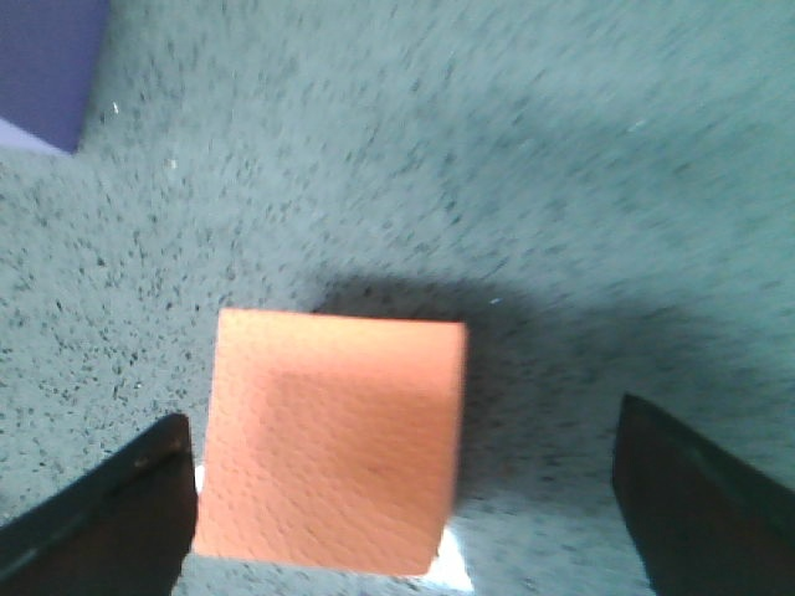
A crop window is centered on the orange cube at (329,440). To re-center it on the purple cube at (44,70), which way should it slide, left or right? Answer: left
If this image loads line by line from the bottom up, which of the orange cube at (329,440) or the purple cube at (44,70) appears on screen first? Answer: the orange cube
If this photo were mirrored by mistake, on which side of the purple cube at (44,70) would the orange cube at (329,440) appear, left or right? Answer: left
Moving your eyes downward from the top of the picture, which do you hit first: the orange cube at (329,440) or the purple cube at (44,70)? Answer: the purple cube
